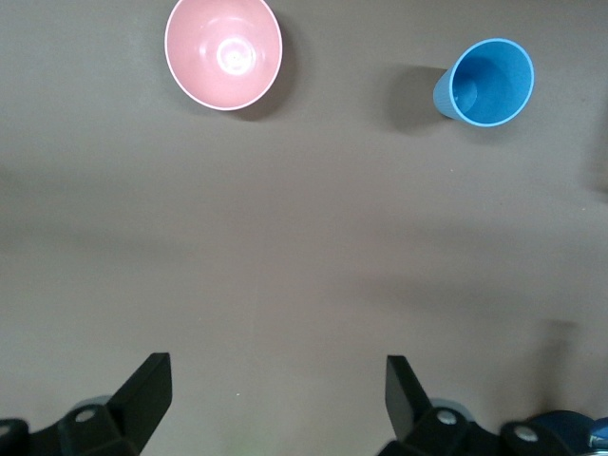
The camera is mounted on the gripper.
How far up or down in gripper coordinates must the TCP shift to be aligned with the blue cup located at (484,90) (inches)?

Up: 7.6 inches.

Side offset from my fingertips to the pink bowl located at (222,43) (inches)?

Left: 3.5 inches.

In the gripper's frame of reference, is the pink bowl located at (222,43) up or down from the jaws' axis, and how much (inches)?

Up: 10.1 inches.

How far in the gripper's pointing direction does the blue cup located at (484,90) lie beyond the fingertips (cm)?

Approximately 29.7 centimeters.

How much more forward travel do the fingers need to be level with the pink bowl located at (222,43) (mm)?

Approximately 322 millimeters.

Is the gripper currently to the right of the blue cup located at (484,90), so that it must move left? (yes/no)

No.

